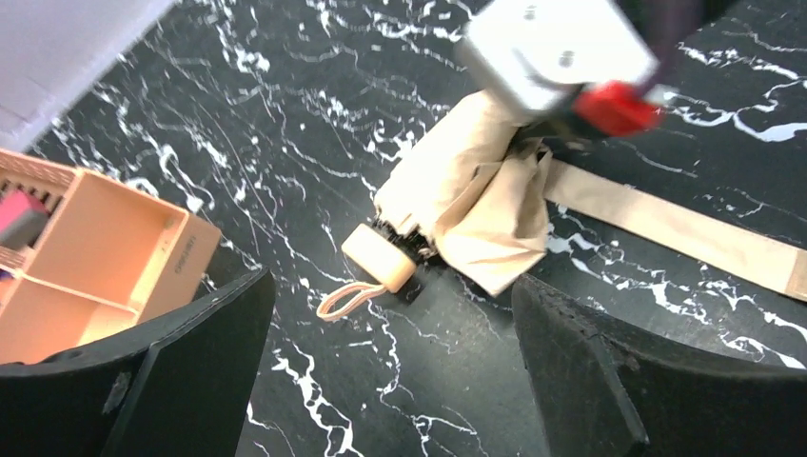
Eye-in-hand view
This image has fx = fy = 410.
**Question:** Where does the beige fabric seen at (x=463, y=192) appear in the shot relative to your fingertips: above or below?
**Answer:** Above

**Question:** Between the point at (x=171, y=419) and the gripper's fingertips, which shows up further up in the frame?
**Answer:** The gripper's fingertips

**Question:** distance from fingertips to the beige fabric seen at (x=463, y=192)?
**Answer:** Approximately 12.1 centimetres

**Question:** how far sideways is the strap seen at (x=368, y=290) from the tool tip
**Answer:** Left 1.8 centimetres

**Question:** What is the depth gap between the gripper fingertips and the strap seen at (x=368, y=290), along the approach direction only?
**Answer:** Approximately 7.6 centimetres

